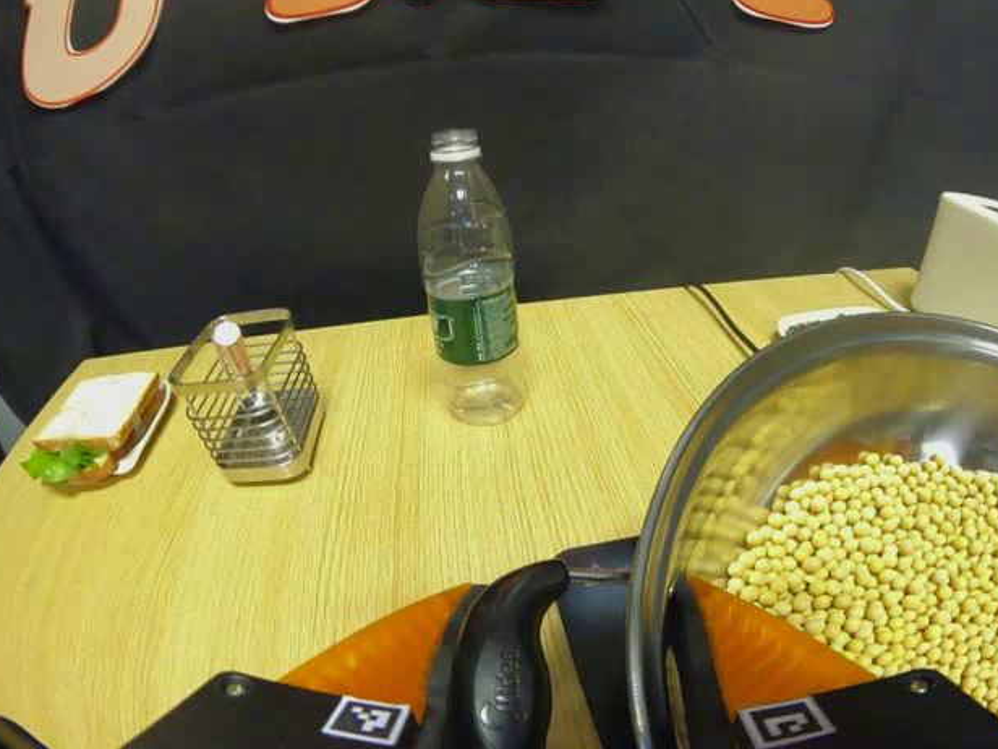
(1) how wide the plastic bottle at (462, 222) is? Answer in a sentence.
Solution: The plastic bottle at (462, 222) is roughly 60 mm across.
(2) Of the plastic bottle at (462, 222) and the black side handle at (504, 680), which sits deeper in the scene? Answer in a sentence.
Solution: From the camera's viewpoint, the farther of the plastic bottle at (462, 222) and the black side handle at (504, 680) is the plastic bottle.
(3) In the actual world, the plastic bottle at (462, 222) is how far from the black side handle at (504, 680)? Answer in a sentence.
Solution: Going straight from the plastic bottle at (462, 222) to the black side handle at (504, 680) covers 286 mm.
